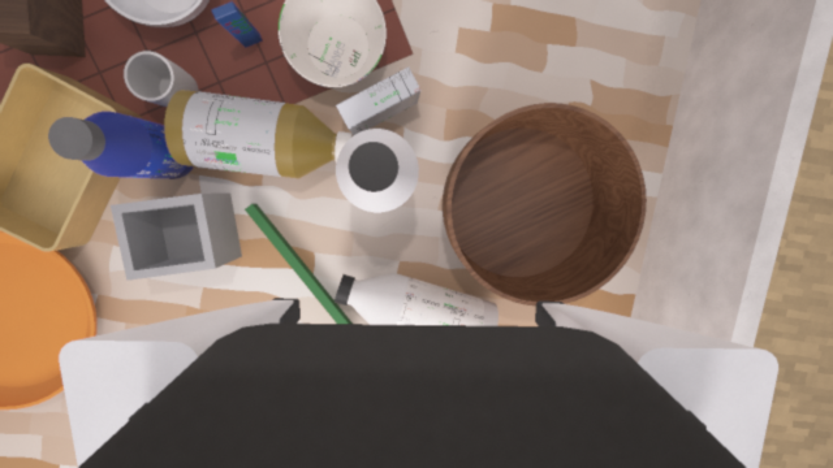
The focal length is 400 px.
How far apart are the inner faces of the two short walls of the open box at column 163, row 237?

6.4 cm

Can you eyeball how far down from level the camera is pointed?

83 degrees

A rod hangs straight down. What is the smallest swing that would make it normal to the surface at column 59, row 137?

0 degrees

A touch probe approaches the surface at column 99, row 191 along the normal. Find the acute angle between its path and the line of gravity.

90 degrees

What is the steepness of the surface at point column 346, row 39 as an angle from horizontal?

0 degrees

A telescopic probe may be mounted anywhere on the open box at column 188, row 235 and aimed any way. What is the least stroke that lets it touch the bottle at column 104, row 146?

2.1 cm

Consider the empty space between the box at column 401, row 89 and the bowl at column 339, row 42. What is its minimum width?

1.3 cm

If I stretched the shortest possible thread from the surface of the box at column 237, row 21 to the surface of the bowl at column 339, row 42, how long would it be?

2.7 cm

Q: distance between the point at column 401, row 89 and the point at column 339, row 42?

10.0 cm

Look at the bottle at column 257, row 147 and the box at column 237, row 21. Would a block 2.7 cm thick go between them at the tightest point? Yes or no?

yes

